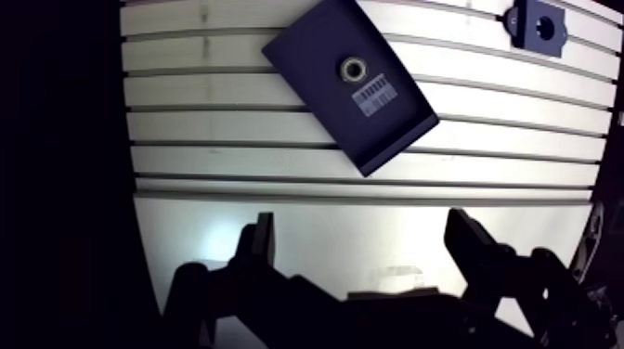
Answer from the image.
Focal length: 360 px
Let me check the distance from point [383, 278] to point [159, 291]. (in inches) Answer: Approximately 15.0 inches.
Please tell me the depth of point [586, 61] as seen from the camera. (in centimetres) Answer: Approximately 41.1 centimetres.
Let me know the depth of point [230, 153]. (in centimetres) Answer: Approximately 48.2 centimetres.
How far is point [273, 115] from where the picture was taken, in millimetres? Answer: Approximately 462 millimetres.
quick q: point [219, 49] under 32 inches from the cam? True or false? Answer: True.
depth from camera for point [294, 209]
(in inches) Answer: Approximately 19.7 inches.
